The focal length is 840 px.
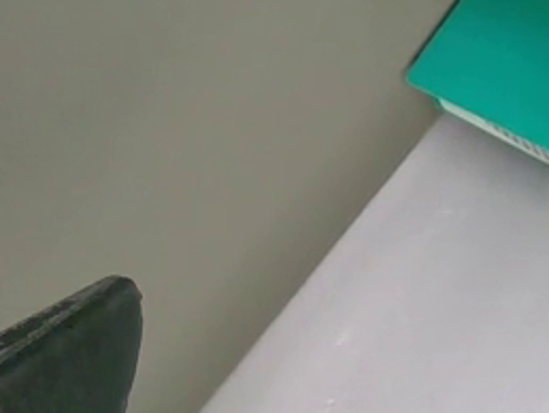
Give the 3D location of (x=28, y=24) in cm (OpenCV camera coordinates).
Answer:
(-9.6, -7.3, 34.8)

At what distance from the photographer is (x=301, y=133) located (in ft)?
1.554

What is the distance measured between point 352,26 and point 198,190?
0.421 feet

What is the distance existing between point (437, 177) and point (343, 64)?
0.517 feet

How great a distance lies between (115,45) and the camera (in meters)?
0.377

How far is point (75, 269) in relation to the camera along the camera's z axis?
407mm

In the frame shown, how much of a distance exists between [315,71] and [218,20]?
0.076m

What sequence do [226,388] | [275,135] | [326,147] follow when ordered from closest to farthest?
[275,135], [326,147], [226,388]

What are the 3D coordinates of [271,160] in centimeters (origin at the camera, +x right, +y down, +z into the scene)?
(-0.1, -2.5, 46.6)

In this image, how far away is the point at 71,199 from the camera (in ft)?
1.283

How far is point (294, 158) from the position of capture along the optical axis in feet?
1.571

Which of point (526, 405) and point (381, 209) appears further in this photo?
point (381, 209)

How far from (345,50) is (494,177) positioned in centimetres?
17.1

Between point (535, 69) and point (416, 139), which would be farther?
point (416, 139)

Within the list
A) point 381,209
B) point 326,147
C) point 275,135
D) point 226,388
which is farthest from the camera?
point 381,209

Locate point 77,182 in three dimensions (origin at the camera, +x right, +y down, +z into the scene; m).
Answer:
(-0.086, -0.011, 0.390)

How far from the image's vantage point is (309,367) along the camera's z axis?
55.7 cm

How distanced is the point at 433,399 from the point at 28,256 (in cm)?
25.3

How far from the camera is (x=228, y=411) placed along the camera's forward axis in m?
0.550

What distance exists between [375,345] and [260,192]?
0.470 ft

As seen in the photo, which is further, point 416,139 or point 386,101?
point 416,139

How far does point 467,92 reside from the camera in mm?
493

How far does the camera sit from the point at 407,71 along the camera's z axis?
1.696 ft
